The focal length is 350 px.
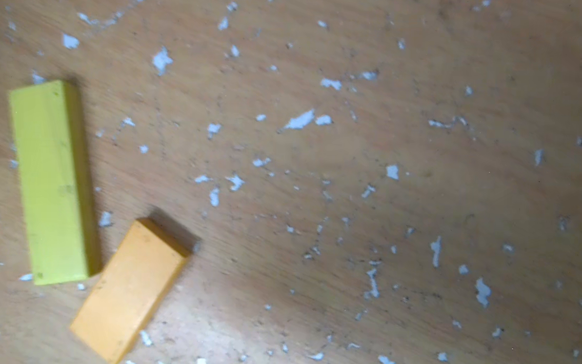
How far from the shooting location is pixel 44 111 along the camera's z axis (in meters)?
0.148

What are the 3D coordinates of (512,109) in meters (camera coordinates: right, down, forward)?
(0.089, -0.027, 0.175)

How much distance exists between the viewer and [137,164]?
6.44 inches

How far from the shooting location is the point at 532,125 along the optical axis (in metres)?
0.175

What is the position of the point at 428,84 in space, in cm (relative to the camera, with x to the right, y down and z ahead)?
(5.6, -3.8, 17.4)

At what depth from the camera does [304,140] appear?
0.555 ft

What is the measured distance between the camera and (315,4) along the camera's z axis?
17.3 cm

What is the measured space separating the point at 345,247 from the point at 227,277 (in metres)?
0.056

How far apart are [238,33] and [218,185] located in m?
0.066

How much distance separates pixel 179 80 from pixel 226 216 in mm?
65

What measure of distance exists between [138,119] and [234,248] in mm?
75

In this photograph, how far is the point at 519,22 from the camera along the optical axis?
0.581 ft

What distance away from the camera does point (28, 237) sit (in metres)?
0.144

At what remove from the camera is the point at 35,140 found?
0.147 metres

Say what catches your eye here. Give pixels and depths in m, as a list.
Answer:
- amber block (130,290): 0.146 m
